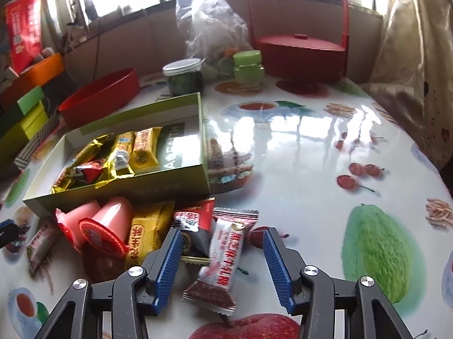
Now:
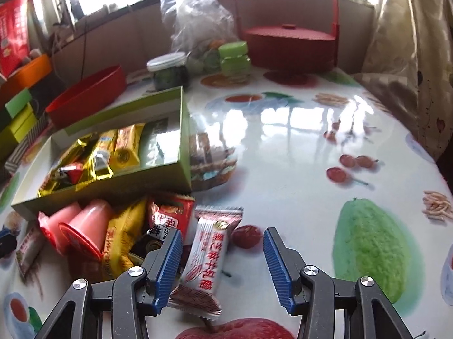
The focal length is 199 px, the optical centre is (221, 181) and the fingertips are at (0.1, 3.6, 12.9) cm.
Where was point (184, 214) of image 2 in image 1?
[204, 214]
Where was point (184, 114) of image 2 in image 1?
[202, 119]
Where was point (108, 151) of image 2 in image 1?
[128, 151]
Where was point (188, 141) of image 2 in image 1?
[206, 145]
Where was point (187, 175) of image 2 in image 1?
[206, 178]
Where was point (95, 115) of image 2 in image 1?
[110, 116]
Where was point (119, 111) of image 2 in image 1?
[136, 113]
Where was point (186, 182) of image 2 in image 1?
[206, 185]
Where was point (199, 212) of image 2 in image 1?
[217, 213]
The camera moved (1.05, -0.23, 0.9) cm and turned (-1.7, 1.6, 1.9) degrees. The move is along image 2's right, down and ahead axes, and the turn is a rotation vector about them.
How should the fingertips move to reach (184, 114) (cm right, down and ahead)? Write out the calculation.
In image 1: (202, 119)
Lens distortion: too large to triangulate
Estimated depth ≈ 20.8 cm
Right of the camera ≈ -4.0 cm
Down from the camera ≈ -7.4 cm
Offset = (right, down, depth) − fingertips = (-4.0, -7.4, 20.8) − (0.1, 3.6, 12.9) = (-4.1, -11.0, 7.9) cm
Between the fingers? no
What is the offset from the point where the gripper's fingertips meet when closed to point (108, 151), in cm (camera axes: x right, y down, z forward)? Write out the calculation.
In image 1: (128, 151)
Lens distortion: too large to triangulate
Estimated depth ≈ 17.9 cm
Right of the camera ≈ -11.5 cm
Down from the camera ≈ -3.1 cm
Offset = (right, down, depth) − fingertips = (-11.5, -3.1, 17.9) − (0.1, 3.6, 12.9) = (-11.6, -6.7, 5.0) cm
Between the fingers? no
